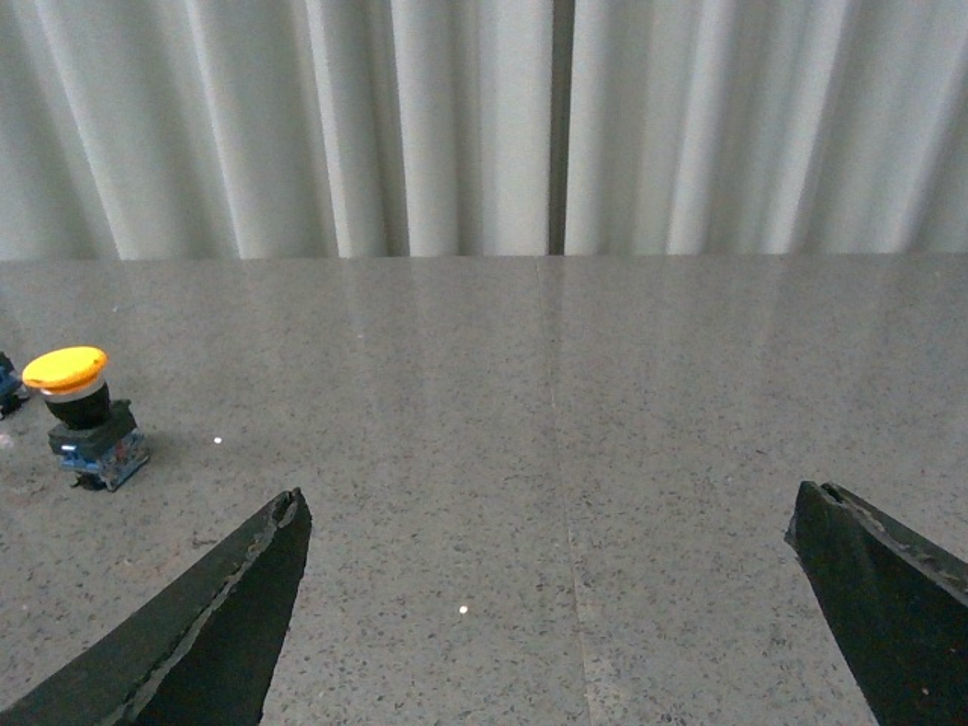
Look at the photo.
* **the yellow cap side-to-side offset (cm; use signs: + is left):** 22.8
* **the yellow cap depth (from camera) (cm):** 31.5
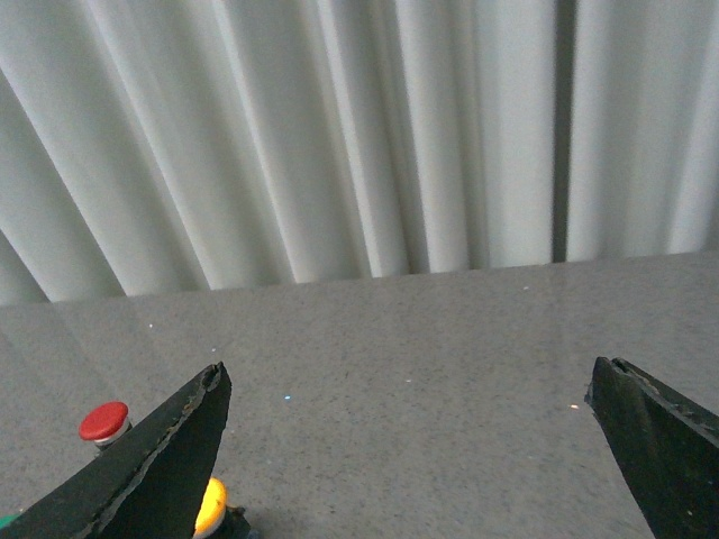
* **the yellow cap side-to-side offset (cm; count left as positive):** 10.1
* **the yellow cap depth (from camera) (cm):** 27.6
